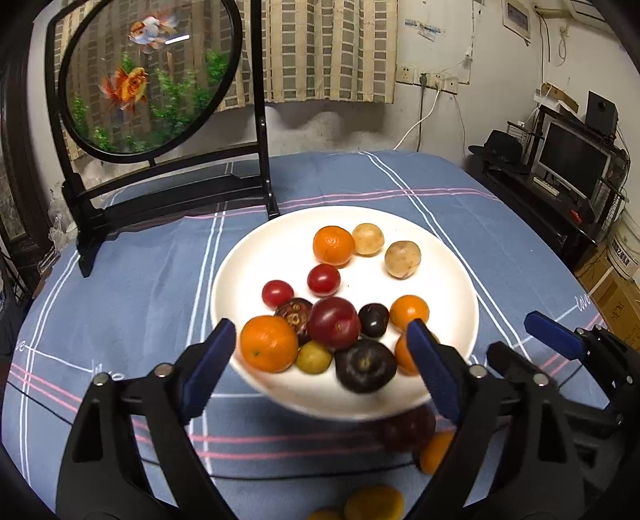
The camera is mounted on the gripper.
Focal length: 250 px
How wide must the gripper open to fit around the red plum in cm? Number only.
3.7

Using depth, how far is the dark fruit at (x=365, y=365) from the framed goldfish screen at (x=148, y=80) in cm? Number only.
40.4

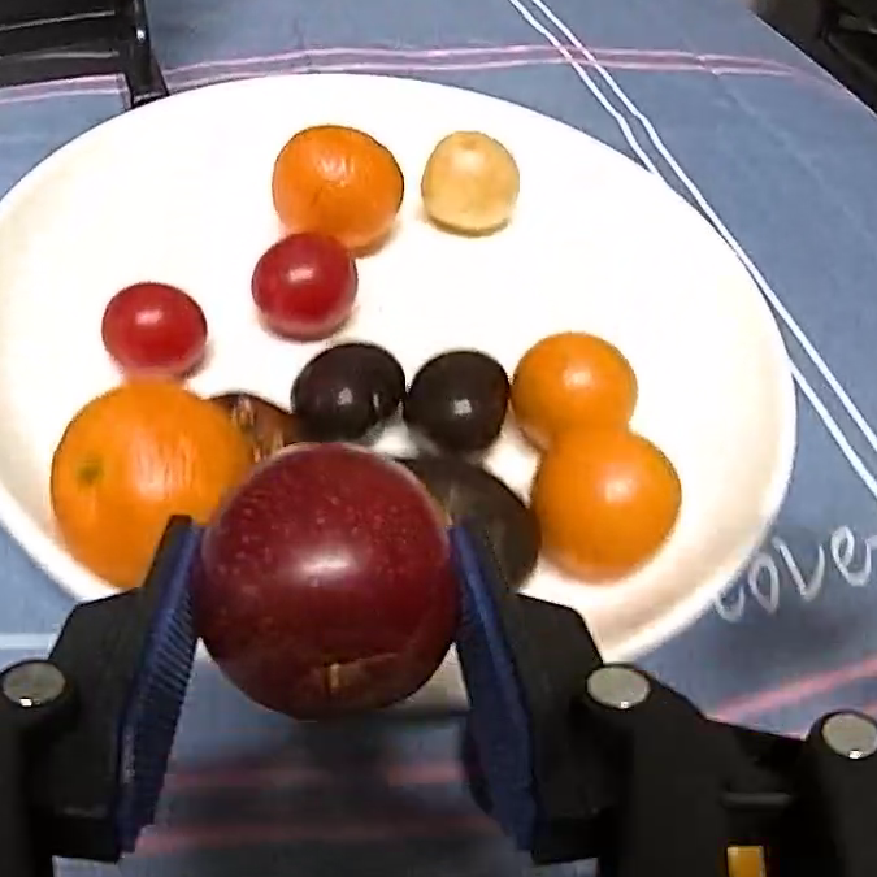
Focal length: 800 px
How wide must the gripper open to fit around the dark red plum in cm? Number only.
3.4

Using depth, how far is the dark red plum at (x=320, y=595) from the white plate at (x=739, y=313) in cm? Number only.
20.4

